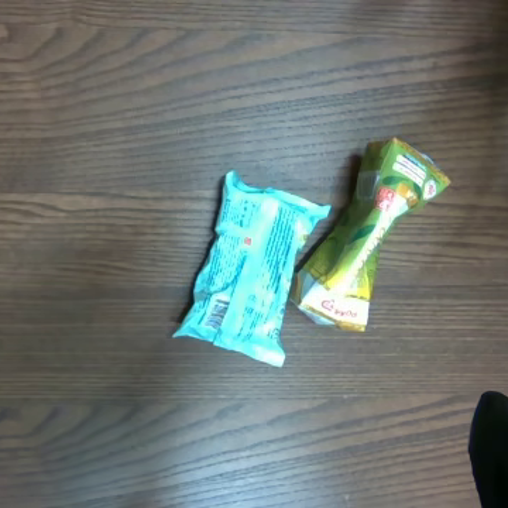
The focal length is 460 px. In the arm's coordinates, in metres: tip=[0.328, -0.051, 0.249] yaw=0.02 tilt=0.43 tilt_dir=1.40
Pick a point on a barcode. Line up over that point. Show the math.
Barcode: pixel (219, 305)
Going straight down, the gripper lands at: (192, 290)
Offset right in the image ≈ 0.020 m
Offset up in the image ≈ -0.009 m
Image right, in the arm's axes = (cos(yaw), sin(yaw)) = (cos(0.02), sin(0.02)) = (1.000, 0.020)
Image up, in the arm's axes = (-sin(yaw), cos(yaw)) = (-0.020, 1.000)
Move = offset right × image right + offset up × image up = 0.020 × (1.000, 0.020) + (-0.009) × (-0.020, 1.000) = (0.020, -0.009) m
Target = tip + move = (0.328, -0.051) + (0.020, -0.009) = (0.348, -0.060) m
Distance to move = √(0.020² + (-0.009)²) = 0.022 m
Lined up to begin with (within 0.02 m)? 0.022 ≥ 0.02, so no
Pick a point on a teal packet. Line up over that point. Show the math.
Teal packet: pixel (267, 220)
Going straight down, the gripper lands at: (192, 290)
Offset right in the image ≈ 0.052 m
Offset up in the image ≈ 0.052 m
Image right, in the arm's axes = (cos(yaw), sin(yaw)) = (cos(0.02), sin(0.02)) = (1.000, 0.020)
Image up, in the arm's axes = (-sin(yaw), cos(yaw)) = (-0.020, 1.000)
Move = offset right × image right + offset up × image up = 0.052 × (1.000, 0.020) + 0.052 × (-0.020, 1.000) = (0.051, 0.053) m
Target = tip + move = (0.328, -0.051) + (0.051, 0.053) = (0.379, 0.002) m
Distance to move = √(0.051² + 0.053²) = 0.074 m
Lined up to begin with (within 0.02 m)? 0.074 ≥ 0.02, so no
